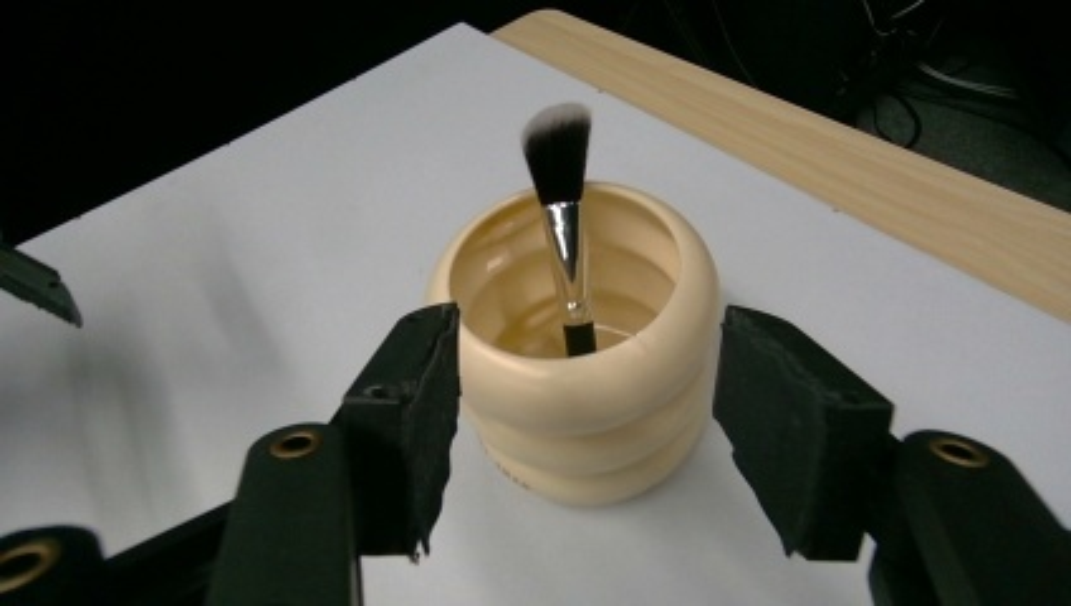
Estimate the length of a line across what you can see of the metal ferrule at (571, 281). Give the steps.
Actual size ≈ 4.6 cm
Endpoints: (560, 202), (577, 324)
Apparent size = √((577 − 560)² + (324 − 202)²) = 123 px
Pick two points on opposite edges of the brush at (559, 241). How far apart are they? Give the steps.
Actual size ≈ 7.5 cm
Endpoints: (556, 107), (561, 314)
Apparent size = √((561 − 556)² + (314 − 107)²) = 207 px
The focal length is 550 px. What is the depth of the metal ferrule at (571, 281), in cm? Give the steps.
Distance from the camera = focal length × actual size ÷ apparent size = 550 × 4.6 ÷ 123 = 20.6 cm
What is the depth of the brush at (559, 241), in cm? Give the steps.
Distance from the camera = focal length × actual size ÷ apparent size = 550 × 7.5 ÷ 207 = 19.9 cm
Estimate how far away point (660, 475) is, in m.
0.219
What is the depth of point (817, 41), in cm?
125.6
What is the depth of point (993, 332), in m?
0.249
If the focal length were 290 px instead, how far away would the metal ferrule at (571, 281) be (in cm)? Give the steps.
Distance from the camera = focal length × actual size ÷ apparent size = 290 × 4.6 ÷ 123 = 10.8 cm
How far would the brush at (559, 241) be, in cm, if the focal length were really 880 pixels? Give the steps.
Distance from the camera = focal length × actual size ÷ apparent size = 880 × 7.5 ÷ 207 = 31.9 cm
